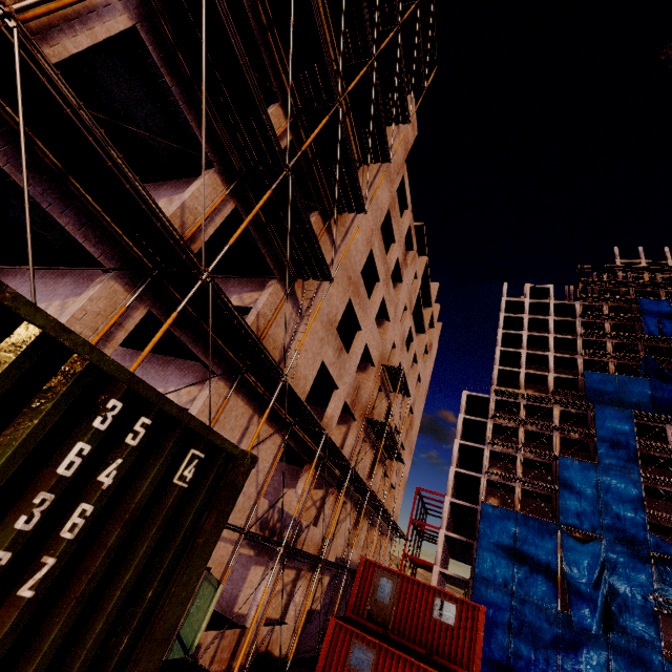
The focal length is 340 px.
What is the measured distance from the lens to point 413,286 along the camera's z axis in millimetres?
30797

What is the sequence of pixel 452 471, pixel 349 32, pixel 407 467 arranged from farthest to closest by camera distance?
pixel 452 471 → pixel 407 467 → pixel 349 32

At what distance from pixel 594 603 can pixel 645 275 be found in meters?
59.9

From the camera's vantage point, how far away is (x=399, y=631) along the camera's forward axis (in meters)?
15.7

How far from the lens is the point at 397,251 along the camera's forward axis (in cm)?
2448

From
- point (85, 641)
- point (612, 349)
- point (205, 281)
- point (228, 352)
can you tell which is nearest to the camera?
point (85, 641)

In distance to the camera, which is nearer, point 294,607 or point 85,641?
point 85,641

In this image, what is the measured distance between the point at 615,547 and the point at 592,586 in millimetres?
4831

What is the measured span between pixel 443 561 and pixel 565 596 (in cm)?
1403

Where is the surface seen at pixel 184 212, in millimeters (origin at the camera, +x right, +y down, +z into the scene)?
(-3680, -2992, 8148)

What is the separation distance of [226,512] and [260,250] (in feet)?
30.6

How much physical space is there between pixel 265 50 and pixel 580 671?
50913 mm

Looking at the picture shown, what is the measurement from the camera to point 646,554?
3434 centimetres

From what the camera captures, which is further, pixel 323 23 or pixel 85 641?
pixel 323 23

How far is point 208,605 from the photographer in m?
9.12

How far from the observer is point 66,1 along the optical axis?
17.9 feet

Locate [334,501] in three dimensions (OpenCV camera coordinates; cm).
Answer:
(-9, 924, 1878)

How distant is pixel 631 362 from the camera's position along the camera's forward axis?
52.0 m

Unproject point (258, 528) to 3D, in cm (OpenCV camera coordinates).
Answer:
(-285, 713, 1243)

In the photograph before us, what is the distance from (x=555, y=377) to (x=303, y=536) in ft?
176

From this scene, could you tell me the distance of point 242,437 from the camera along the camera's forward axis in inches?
433

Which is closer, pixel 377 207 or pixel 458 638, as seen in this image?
pixel 458 638

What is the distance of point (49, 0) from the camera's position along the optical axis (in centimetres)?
412
